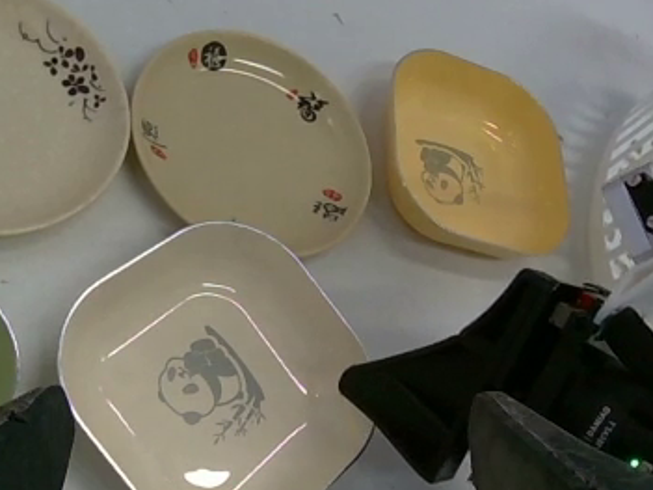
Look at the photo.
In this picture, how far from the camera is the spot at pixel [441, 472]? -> 31.4cm
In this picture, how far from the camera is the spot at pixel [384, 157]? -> 49.9cm
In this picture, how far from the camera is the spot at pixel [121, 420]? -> 34.2cm
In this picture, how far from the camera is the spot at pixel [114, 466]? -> 30.8cm
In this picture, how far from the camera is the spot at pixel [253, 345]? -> 39.4cm
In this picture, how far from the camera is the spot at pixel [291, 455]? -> 37.7cm
